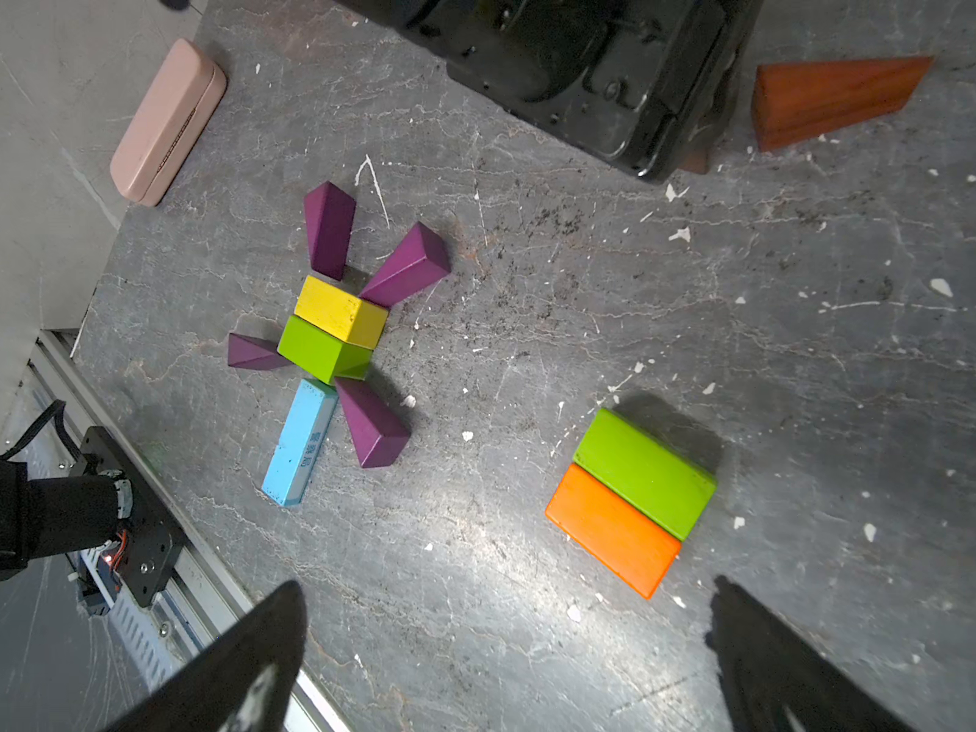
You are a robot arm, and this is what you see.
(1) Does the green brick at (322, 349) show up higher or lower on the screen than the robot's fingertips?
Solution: higher
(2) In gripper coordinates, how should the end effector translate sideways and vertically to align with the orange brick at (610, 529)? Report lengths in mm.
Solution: right 43mm / down 63mm
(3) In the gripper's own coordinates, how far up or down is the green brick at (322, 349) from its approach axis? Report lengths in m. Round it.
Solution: down 0.03m
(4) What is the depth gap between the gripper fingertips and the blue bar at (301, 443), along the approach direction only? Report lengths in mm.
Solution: 182mm
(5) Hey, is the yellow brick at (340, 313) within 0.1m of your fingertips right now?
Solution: no
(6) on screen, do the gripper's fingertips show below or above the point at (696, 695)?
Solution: above
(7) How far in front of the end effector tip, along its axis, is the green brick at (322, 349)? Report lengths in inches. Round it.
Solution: 8in
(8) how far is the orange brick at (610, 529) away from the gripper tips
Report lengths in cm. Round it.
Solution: 11cm
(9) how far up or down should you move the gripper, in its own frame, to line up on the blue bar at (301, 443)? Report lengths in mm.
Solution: down 93mm
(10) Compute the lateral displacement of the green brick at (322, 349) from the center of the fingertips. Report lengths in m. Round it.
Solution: left 0.14m
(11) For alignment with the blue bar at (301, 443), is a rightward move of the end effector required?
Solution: no
